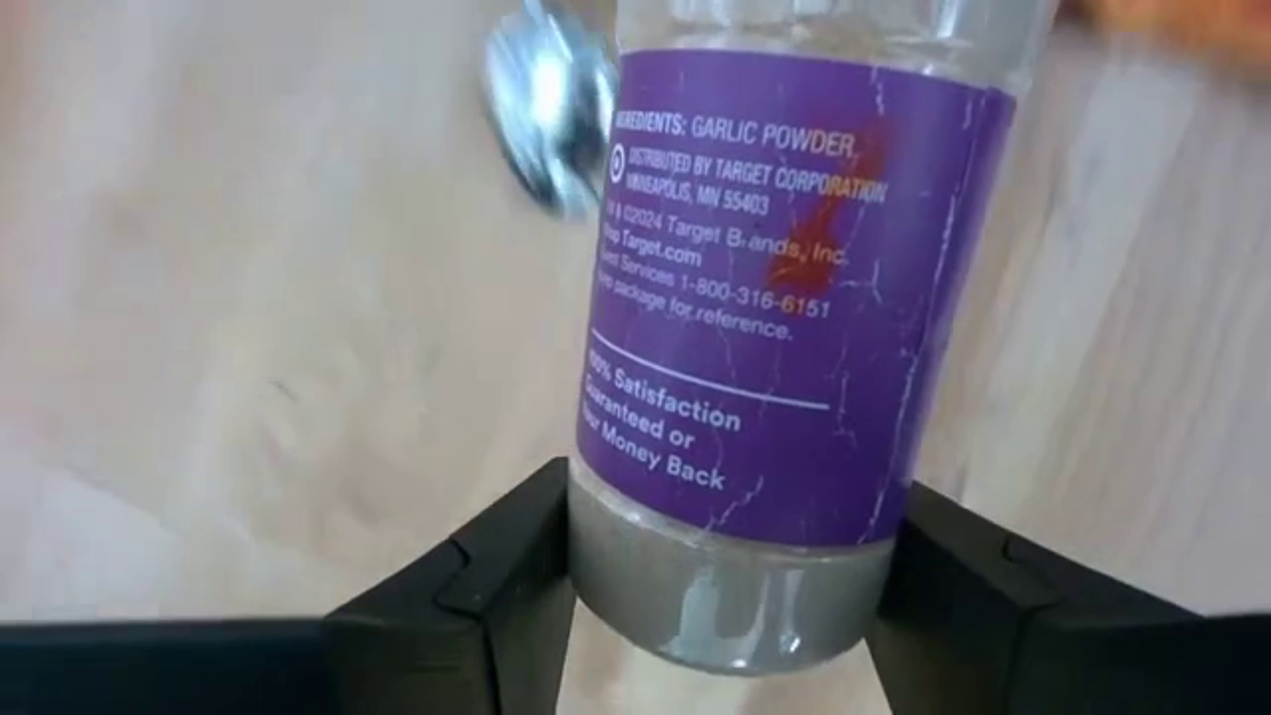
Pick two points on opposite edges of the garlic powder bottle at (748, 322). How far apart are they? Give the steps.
True size ≈ 4.1 cm
Endpoints: (591, 307), (945, 342)
Size in pixels = √((945 - 591)² + (342 - 307)²) = 356 px
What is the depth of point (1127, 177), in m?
0.161
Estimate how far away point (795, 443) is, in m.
0.069
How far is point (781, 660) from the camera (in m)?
0.076
